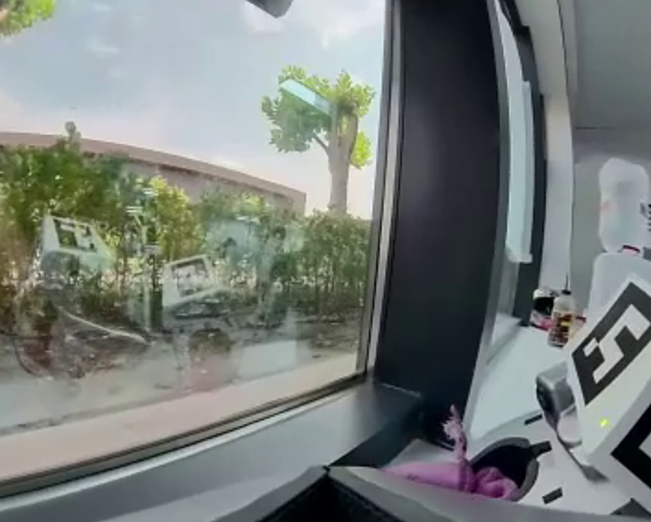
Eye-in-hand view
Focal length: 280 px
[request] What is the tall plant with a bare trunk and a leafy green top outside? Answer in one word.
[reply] Tree
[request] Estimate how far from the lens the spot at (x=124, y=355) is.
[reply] 5.8 inches
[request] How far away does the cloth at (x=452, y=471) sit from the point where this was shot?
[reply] 5.0 inches
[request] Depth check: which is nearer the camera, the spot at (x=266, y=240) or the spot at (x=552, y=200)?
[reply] the spot at (x=266, y=240)
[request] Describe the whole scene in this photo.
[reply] The view is from beside a large window that looks out on green bushes, a low wall and a tree under a partly cloudy sky. Indoors on the right there is a white surface with small bottles, a dark container with something purple next to it, and white panels with black square patterns. Faint reflections of similar panels show in the glass.
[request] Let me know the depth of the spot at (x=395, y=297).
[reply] 12.4 inches
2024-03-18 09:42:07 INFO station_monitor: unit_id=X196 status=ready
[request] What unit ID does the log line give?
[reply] X196
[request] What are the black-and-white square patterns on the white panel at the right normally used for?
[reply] Camera tracking or locating
